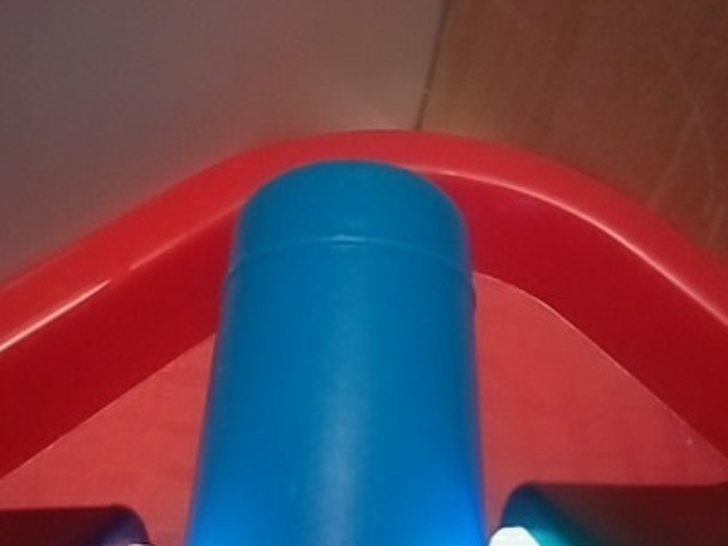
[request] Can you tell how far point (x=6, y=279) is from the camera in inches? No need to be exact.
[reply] Around 4 in.
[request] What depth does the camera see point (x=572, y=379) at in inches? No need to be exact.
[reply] Depth: 4 in.
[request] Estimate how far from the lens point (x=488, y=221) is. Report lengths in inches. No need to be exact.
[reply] 5 in or so.
